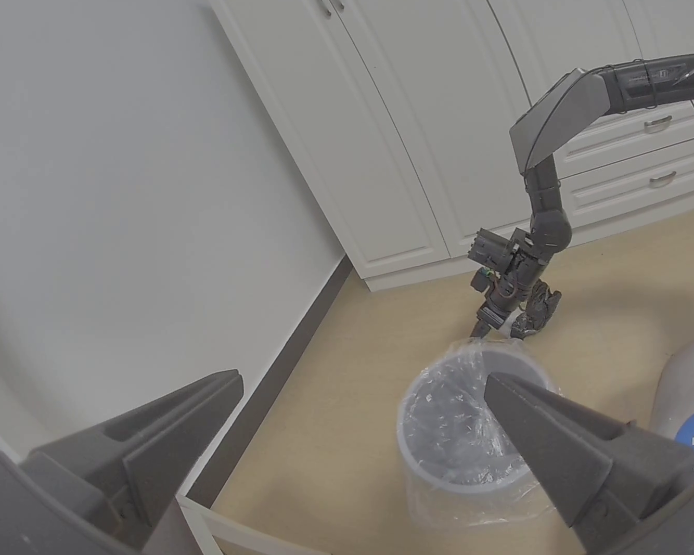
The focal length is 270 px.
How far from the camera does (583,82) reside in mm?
177

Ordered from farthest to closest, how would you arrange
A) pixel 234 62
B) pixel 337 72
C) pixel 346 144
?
pixel 234 62 → pixel 346 144 → pixel 337 72

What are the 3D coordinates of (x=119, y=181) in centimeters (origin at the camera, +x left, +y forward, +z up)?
(63.7, 58.7, 24.6)

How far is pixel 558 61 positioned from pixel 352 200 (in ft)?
2.635

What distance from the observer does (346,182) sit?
0.921 m

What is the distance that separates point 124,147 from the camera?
59.2 centimetres

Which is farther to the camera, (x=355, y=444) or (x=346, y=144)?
(x=346, y=144)

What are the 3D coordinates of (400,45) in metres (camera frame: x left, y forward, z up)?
(-0.148, 0.584, 0.653)

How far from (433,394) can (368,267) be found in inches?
28.95

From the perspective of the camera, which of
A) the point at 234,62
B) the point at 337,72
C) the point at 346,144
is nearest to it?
the point at 337,72

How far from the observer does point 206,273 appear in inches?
31.40

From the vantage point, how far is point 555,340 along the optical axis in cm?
56.8

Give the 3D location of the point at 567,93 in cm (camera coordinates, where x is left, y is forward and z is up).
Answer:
(-23.8, 19.2, 19.1)

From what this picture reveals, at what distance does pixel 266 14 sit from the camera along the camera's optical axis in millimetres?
621

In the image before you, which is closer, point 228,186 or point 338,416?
point 338,416

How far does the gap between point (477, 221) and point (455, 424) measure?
0.659 m

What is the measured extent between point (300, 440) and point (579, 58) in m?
1.331

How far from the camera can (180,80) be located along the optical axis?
0.741 metres

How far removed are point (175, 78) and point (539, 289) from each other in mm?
1353

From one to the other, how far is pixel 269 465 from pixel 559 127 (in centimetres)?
96.6

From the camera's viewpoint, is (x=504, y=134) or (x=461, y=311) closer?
(x=504, y=134)

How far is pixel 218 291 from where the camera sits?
826 mm

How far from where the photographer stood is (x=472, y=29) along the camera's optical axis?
0.492 metres
